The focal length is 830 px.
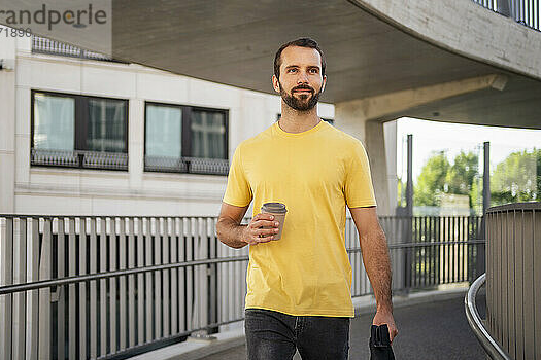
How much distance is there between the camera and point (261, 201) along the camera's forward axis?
352cm

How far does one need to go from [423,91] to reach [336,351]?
501 inches

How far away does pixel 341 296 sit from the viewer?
11.2 feet

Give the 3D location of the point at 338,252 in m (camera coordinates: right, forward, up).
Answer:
(0.28, 3.46, -0.30)

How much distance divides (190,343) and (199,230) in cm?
129

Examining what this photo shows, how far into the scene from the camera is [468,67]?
13539 mm

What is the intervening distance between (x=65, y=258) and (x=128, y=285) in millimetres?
962

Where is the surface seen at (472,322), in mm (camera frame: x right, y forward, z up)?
(1073, 4428, -758)

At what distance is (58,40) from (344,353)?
9374 millimetres

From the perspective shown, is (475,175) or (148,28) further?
(475,175)

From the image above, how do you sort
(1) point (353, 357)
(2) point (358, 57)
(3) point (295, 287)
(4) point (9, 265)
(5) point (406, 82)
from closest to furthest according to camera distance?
(3) point (295, 287)
(4) point (9, 265)
(1) point (353, 357)
(2) point (358, 57)
(5) point (406, 82)

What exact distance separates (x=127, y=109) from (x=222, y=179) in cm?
427

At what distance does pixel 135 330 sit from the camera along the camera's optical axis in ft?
26.9

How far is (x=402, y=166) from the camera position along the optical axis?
770 inches

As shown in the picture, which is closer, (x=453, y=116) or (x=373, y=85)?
(x=373, y=85)

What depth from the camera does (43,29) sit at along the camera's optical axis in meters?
11.1

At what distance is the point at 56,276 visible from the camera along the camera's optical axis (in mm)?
7056

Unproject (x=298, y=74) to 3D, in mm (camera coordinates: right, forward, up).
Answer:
(114, 3430, 434)

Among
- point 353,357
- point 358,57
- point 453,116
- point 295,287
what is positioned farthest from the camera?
point 453,116

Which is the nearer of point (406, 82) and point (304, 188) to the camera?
point (304, 188)

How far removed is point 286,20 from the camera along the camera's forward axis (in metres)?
10.3

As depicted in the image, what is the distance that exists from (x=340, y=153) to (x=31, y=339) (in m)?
4.12

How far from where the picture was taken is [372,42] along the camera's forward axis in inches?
459
